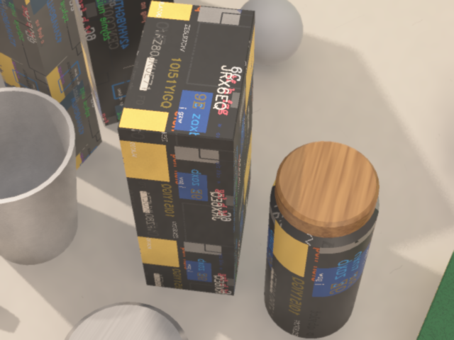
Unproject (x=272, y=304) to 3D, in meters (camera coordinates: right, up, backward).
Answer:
(0.030, -0.088, -0.560)

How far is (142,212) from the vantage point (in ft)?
1.697

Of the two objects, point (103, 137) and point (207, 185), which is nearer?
point (207, 185)

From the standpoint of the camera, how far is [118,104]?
662 mm

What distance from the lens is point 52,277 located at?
1.979 ft

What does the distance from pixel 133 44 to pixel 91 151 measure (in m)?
0.096

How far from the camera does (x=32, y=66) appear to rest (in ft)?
1.834

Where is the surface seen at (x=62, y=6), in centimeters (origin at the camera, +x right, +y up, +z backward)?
(-10.3, 10.2, -53.8)

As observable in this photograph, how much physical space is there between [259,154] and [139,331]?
0.599 ft

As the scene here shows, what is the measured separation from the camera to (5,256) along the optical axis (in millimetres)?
605

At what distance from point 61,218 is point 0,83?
0.182 metres

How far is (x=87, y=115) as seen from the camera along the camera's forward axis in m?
0.629

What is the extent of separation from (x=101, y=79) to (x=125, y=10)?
66mm

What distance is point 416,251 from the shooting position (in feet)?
2.010

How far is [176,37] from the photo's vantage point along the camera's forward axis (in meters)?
0.485

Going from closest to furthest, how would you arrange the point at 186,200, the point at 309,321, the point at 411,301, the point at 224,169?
the point at 224,169 < the point at 186,200 < the point at 309,321 < the point at 411,301

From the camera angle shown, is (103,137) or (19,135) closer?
(19,135)
